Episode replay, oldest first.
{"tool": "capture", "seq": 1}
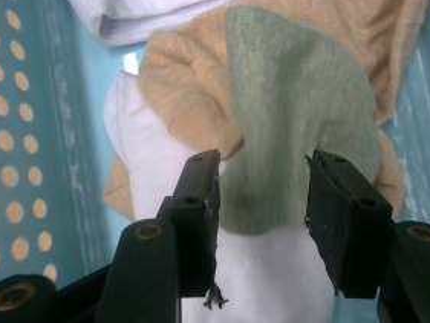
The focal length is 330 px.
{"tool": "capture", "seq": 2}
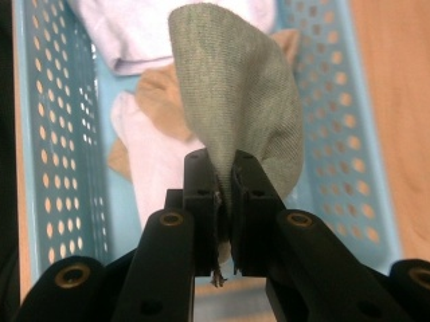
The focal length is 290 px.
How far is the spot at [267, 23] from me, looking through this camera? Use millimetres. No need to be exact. approx. 266 millimetres
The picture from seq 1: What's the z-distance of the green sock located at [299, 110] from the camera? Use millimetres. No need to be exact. approx. 125 millimetres
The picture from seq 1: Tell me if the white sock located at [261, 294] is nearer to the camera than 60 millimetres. no
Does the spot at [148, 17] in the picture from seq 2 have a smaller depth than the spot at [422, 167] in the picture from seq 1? no
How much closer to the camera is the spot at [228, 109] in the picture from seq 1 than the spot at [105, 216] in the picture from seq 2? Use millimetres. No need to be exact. 89 millimetres
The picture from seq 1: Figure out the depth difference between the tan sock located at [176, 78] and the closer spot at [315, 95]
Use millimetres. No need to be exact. approx. 30 millimetres
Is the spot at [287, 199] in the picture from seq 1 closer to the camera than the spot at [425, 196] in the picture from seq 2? yes
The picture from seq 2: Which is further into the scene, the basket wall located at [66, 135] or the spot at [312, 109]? the spot at [312, 109]
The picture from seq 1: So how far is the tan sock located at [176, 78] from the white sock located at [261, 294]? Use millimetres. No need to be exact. approx. 103 millimetres
